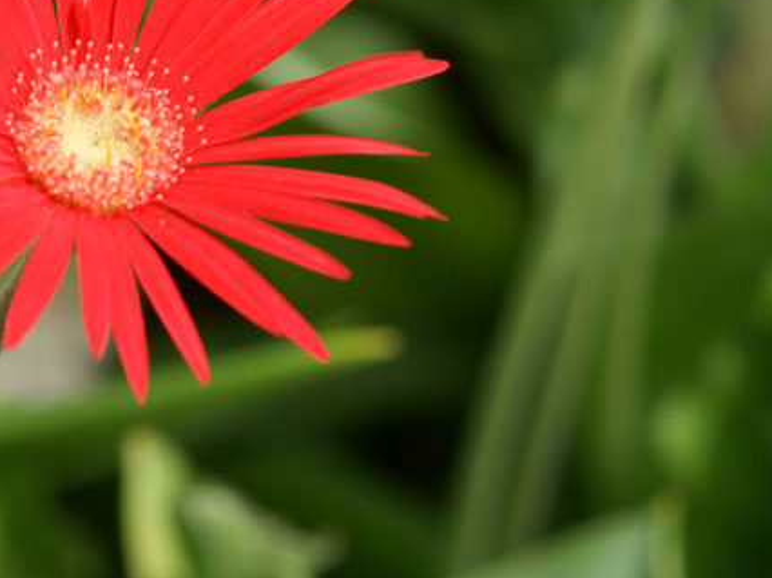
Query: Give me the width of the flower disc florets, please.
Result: Side to side, the width of the flower disc florets is about 20 mm.
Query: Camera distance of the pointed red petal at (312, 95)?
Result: In this image, the depth of the pointed red petal at (312, 95) is roughly 242 mm.
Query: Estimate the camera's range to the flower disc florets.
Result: The image puts the flower disc florets at a depth of 267 mm.
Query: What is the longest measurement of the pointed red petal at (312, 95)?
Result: The actual length of the pointed red petal at (312, 95) is close to 27 mm.
